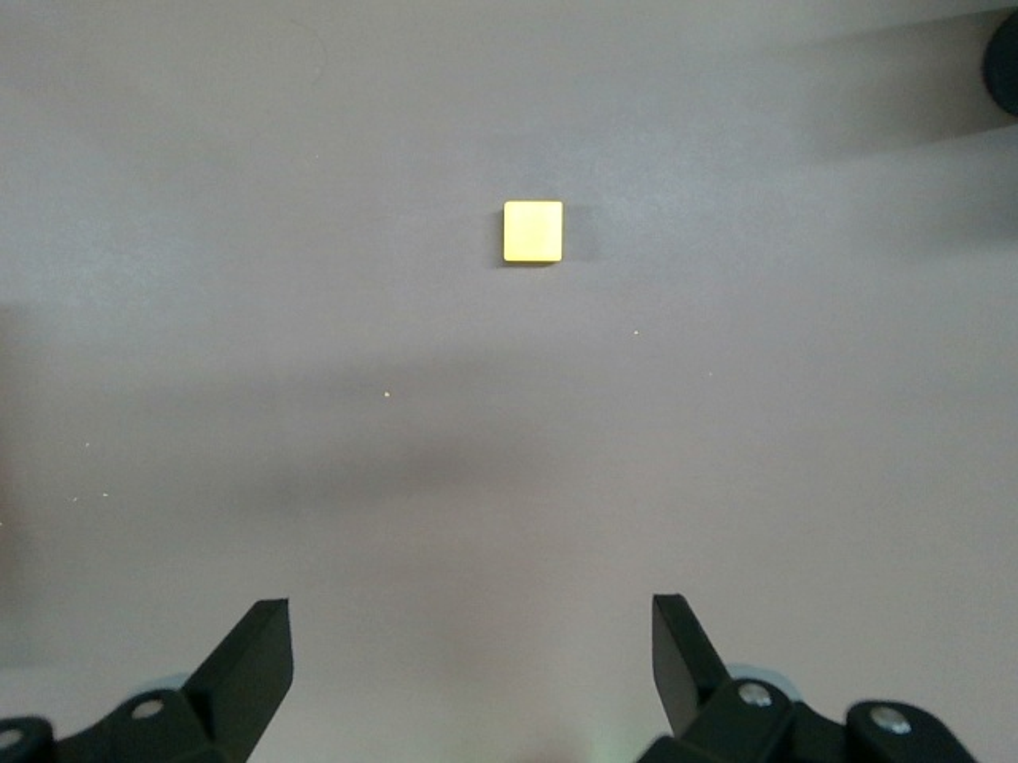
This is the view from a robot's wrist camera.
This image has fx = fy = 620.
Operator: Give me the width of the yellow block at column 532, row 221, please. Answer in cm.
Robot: 4.9 centimeters
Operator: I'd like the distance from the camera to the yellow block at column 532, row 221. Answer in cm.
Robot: 52.6 centimeters
